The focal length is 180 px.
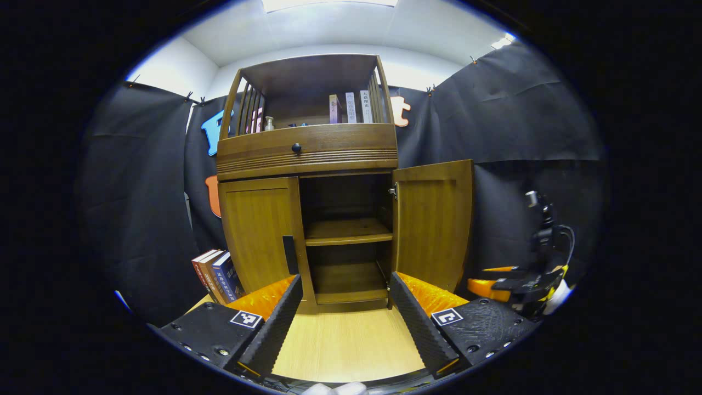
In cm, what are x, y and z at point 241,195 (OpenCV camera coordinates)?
(-30.9, -1.4, 44.4)

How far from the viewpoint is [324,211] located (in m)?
0.810

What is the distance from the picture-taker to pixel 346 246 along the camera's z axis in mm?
852

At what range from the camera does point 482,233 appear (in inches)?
31.97

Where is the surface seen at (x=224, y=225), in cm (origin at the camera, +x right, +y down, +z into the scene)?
(-38.9, 9.3, 45.0)

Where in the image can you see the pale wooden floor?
(345, 343)

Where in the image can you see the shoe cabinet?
(307, 181)

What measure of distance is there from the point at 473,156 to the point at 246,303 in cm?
104.5

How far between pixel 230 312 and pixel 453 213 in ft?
1.104

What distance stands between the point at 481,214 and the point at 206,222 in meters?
1.663

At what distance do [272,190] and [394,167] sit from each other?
34.1 cm

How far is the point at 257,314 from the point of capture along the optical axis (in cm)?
7.5

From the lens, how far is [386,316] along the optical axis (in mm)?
507

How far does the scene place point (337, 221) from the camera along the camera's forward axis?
733 millimetres

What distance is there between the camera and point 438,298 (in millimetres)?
90

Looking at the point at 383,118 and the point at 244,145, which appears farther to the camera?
the point at 383,118

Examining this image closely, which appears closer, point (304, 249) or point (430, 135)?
point (304, 249)

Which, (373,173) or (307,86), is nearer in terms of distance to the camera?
(373,173)

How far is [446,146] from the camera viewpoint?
38.45 inches
